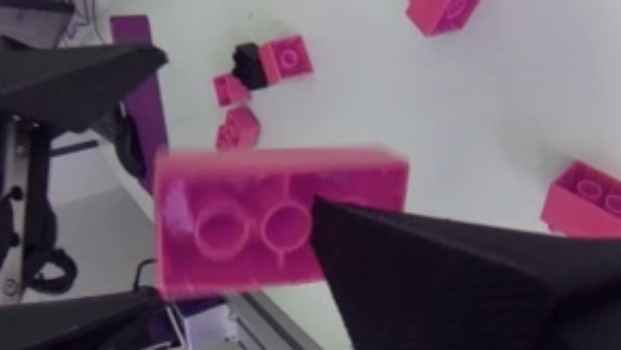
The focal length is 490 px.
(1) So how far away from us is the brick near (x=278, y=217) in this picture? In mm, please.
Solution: 120 mm
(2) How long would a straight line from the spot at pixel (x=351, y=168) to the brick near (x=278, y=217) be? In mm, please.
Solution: 22 mm
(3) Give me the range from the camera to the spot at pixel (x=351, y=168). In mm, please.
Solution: 123 mm
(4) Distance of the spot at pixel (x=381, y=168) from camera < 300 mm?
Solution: yes
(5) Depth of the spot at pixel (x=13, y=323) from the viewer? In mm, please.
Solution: 123 mm
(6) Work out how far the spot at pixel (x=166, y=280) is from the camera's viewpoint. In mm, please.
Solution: 116 mm
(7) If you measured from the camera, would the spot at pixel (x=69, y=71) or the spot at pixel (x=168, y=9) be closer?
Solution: the spot at pixel (x=69, y=71)
